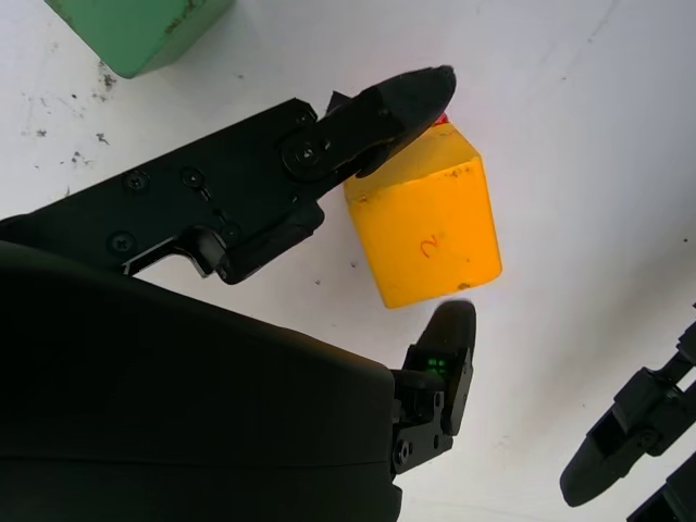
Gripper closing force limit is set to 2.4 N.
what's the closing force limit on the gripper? The closing force limit is 2.4 N.
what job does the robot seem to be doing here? It seems to be lining up its gripper to pick up or place a block.
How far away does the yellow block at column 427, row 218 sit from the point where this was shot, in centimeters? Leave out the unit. 14.7
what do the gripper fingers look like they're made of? They look like black plastic or coated metal parts held together with screws.
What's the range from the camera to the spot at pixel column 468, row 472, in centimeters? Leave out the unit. 39.6
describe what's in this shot A black gripper has its open jaws around a yellow-orange block on a scuffed white surface, with part of a green block at the top left and part of another black gripper at the right.
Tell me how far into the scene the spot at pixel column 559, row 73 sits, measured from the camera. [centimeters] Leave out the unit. 21.4
